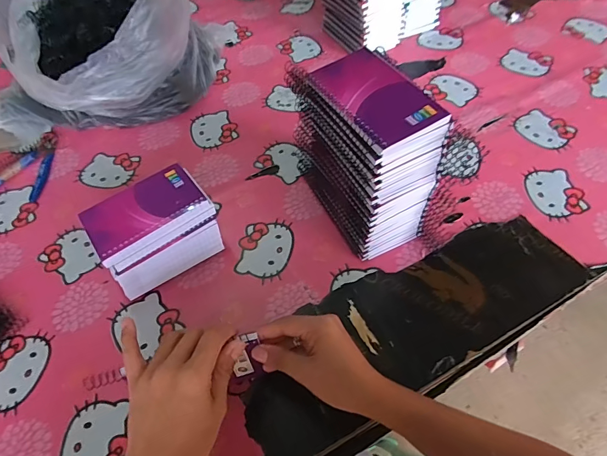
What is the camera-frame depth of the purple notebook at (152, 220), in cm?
46.6
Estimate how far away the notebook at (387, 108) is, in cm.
38.6
